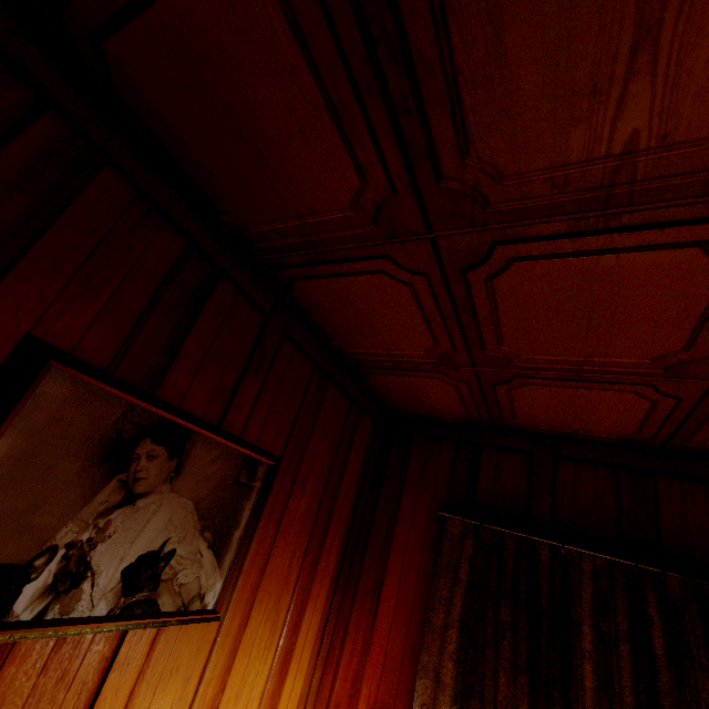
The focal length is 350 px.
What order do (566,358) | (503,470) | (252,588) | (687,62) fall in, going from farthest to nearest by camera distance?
(503,470), (252,588), (566,358), (687,62)

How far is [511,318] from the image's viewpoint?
1.29 metres

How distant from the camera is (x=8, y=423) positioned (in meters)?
0.81

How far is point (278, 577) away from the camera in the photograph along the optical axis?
5.51 ft

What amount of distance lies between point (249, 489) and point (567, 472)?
5.78 feet

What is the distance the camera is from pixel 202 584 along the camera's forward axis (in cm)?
129

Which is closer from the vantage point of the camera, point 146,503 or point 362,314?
point 146,503

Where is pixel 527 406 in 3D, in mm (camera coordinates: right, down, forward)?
(922, 274, 1885)

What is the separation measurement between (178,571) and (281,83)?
1.47 m

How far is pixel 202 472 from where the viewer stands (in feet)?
4.18

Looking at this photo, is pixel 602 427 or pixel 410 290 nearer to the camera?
pixel 410 290

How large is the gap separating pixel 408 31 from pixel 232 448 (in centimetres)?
134

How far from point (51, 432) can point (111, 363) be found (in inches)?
8.6

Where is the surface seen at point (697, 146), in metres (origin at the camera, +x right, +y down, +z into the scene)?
(0.66, -0.40, 0.68)

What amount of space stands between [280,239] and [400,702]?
2339 mm

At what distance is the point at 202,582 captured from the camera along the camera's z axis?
1.29 meters

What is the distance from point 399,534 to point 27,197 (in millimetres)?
2321

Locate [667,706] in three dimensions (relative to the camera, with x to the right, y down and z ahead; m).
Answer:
(1.26, 1.41, 1.42)

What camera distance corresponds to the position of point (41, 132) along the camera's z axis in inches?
33.8

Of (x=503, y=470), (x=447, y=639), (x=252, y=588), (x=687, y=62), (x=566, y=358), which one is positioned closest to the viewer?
(x=687, y=62)

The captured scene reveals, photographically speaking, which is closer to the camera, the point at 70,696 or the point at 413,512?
the point at 70,696

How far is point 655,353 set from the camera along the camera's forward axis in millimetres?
1235

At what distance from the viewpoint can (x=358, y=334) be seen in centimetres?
171
